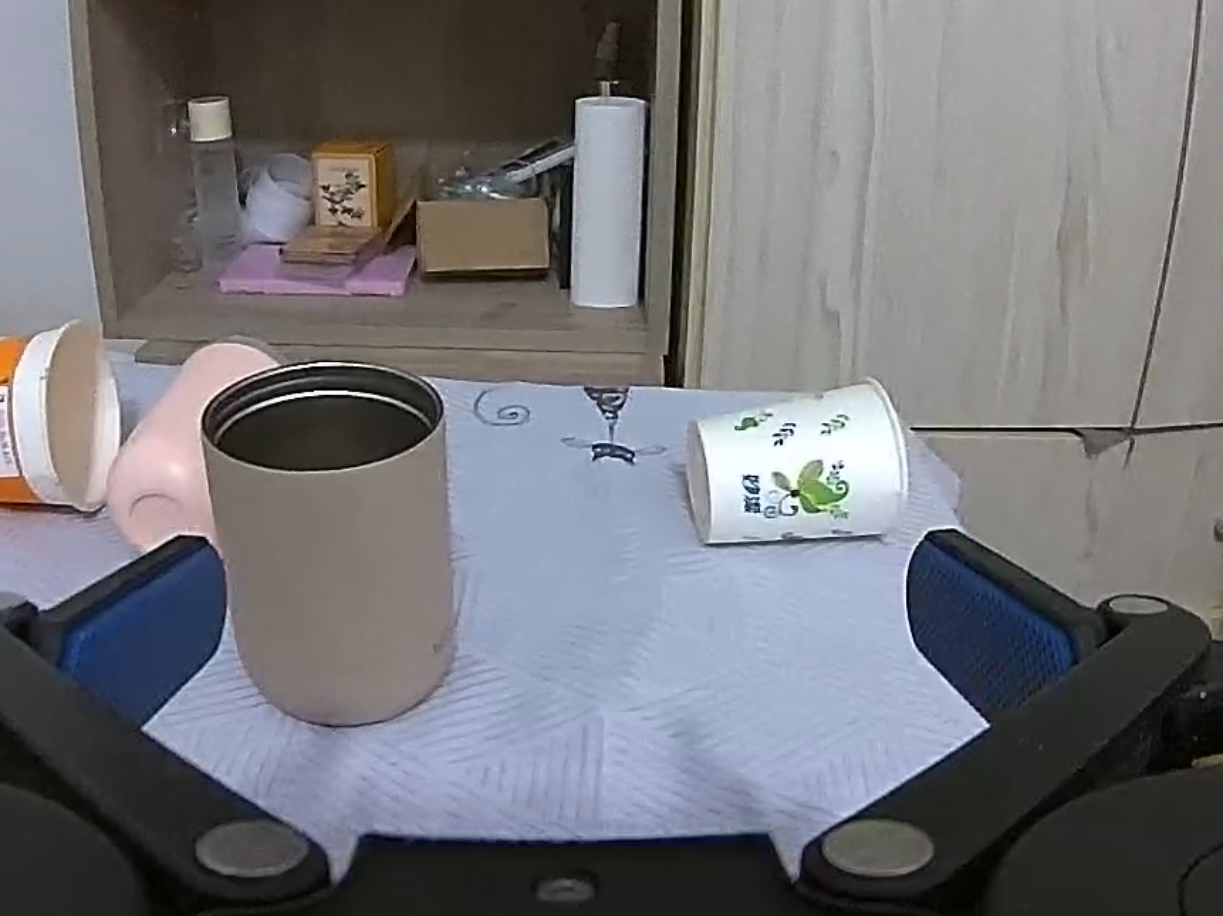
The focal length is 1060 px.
If the paper towel roll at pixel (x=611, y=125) rolls and bumps the taupe cup at pixel (x=334, y=632), does the taupe cup at pixel (x=334, y=632) get pushed right or left as the camera sees it?
left
Which wording, closer to or farther from, turns 'the paper towel roll is ___ the lens than the taupe cup at pixel (x=334, y=632)' into an incorrect statement?
closer to
To bring the camera into contact with one of the orange paper cup at pixel (x=3, y=421) or the paper towel roll, which needs more travel?
the paper towel roll
Poking the orange paper cup at pixel (x=3, y=421) so it moves away from the image's vertical centre line: left or right side?
right
Which side of the paper towel roll, right or left from the camera's view, is farther from the taupe cup at pixel (x=334, y=632) for a hand to reach in?
right
To crop the orange paper cup at pixel (x=3, y=421) out of this picture while leaving the white printed paper cup at pixel (x=784, y=465) in, which edge, left or right, should the crop come from?
left
